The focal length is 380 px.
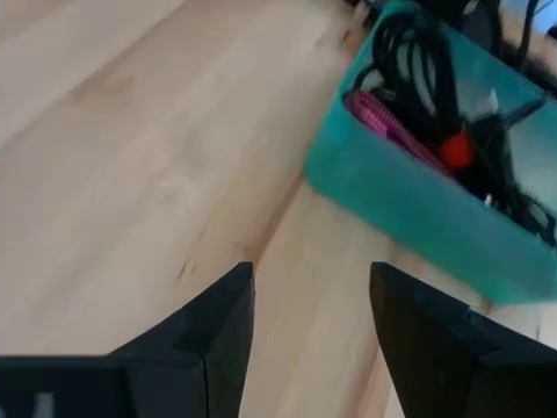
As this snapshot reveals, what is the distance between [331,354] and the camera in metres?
0.19

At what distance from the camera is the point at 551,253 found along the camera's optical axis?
186mm

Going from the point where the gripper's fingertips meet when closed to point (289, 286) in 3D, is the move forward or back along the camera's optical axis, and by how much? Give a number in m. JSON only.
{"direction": "forward", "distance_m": 0.092}

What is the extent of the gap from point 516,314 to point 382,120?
157 millimetres

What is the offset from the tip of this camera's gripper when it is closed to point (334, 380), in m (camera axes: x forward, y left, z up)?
(0.077, -0.016, -0.066)

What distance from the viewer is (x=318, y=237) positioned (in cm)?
22.0

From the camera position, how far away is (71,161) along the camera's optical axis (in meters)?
0.19

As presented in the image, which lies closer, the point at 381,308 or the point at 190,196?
the point at 381,308

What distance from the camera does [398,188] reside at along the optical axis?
199mm

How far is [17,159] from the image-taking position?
0.18 m

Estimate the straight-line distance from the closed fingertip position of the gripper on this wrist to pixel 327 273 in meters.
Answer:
0.10

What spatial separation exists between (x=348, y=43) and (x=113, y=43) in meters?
0.18

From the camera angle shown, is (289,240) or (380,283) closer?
(380,283)

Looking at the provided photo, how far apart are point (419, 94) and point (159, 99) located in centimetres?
16.7

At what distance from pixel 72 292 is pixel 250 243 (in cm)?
8.7

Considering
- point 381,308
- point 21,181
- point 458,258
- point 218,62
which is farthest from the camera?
point 218,62

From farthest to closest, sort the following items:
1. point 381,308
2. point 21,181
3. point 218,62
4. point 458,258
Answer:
point 218,62, point 458,258, point 21,181, point 381,308

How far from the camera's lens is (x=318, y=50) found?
0.29 m

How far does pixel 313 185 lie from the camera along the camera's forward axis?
23.2cm

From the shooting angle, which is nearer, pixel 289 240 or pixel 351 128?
pixel 351 128

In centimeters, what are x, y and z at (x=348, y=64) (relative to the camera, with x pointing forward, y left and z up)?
(29.9, -5.6, 11.5)

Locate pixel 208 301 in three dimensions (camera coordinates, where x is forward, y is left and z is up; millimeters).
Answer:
(78, 14, -19)

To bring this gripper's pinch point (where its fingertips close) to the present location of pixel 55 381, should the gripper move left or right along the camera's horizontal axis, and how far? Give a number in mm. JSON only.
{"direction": "left", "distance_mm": 32}

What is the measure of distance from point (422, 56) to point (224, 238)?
170mm

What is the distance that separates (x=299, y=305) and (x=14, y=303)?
0.425 feet

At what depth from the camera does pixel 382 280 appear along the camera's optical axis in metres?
0.09

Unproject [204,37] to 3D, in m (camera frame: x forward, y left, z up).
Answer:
(0.262, 0.051, 0.119)
